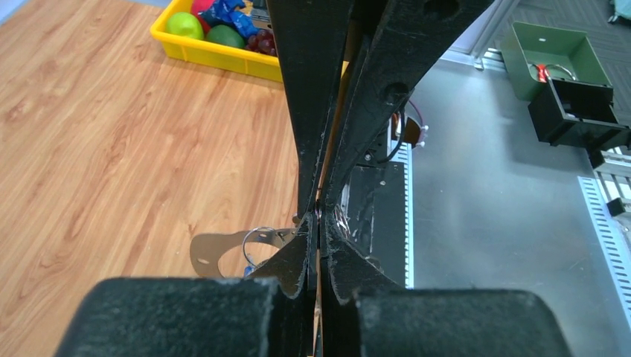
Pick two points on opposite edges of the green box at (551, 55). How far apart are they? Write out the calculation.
Actual size ~ 21.1 cm
Edge pixels: (505, 64), (592, 48)
Apparent size = sqrt((592 - 505)**2 + (64 - 48)**2) = 88 px
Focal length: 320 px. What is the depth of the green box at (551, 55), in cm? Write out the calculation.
Depth = focal length * actual size / apparent size = 320 * 21.1 / 88 = 76.7 cm
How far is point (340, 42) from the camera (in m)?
0.083
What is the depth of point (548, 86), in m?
0.643
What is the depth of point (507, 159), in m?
0.626
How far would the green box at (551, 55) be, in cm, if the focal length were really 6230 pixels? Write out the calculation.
Depth = focal length * actual size / apparent size = 6230 * 21.1 / 88 = 1493.8 cm
